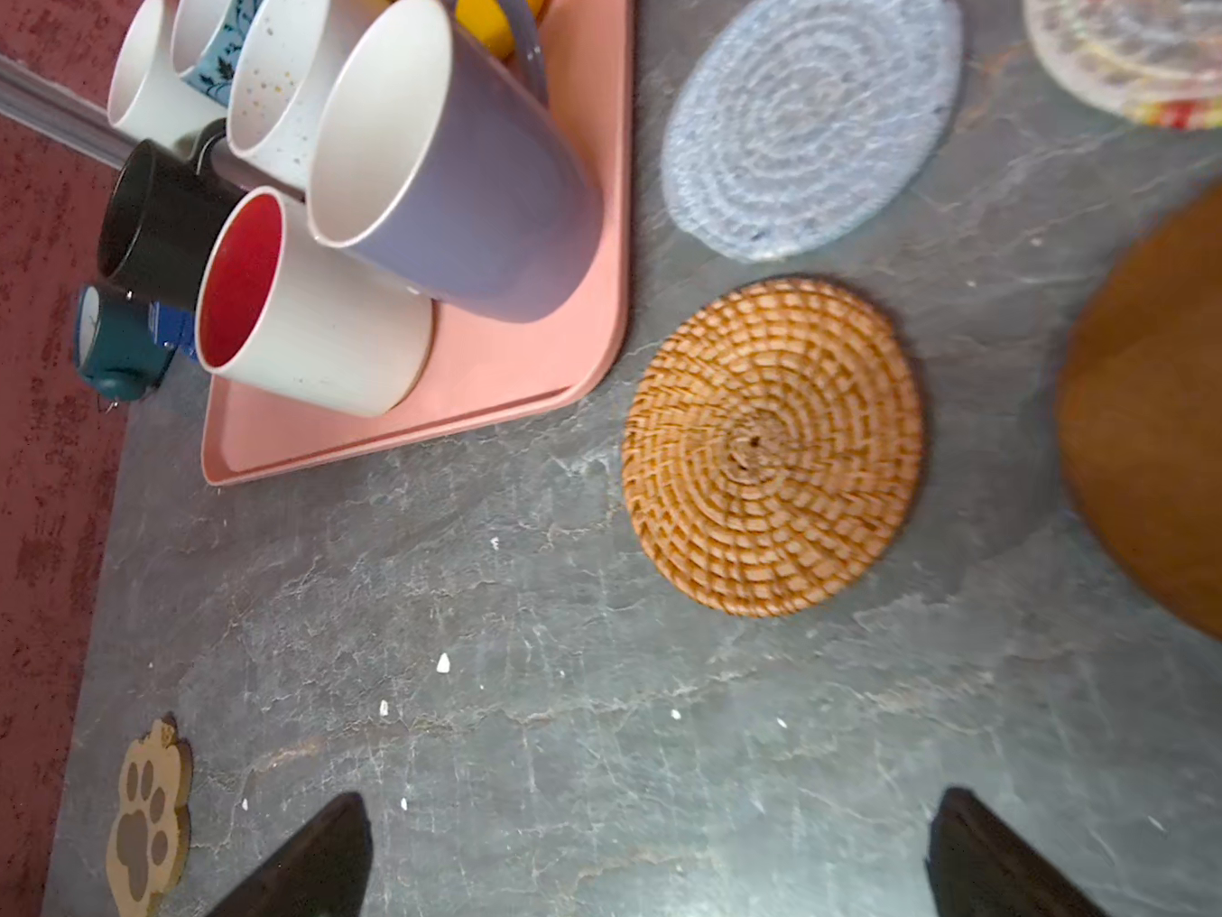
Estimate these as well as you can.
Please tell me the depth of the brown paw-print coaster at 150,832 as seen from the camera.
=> approximately 16.2 inches
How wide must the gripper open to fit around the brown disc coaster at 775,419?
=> approximately 4.1 inches
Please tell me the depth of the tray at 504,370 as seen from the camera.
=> approximately 11.3 inches
